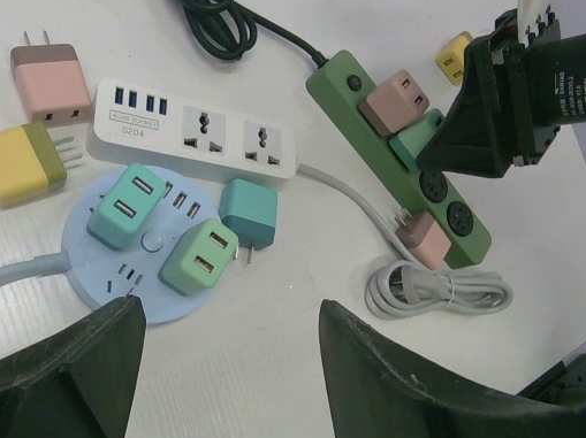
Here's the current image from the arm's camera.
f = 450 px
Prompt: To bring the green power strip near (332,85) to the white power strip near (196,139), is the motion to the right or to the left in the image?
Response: left

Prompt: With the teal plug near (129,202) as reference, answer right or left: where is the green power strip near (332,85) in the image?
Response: right

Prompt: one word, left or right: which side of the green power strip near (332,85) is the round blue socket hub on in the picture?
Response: left

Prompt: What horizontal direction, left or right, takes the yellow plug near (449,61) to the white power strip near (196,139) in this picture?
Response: left

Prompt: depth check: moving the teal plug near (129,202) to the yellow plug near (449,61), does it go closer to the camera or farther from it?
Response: farther

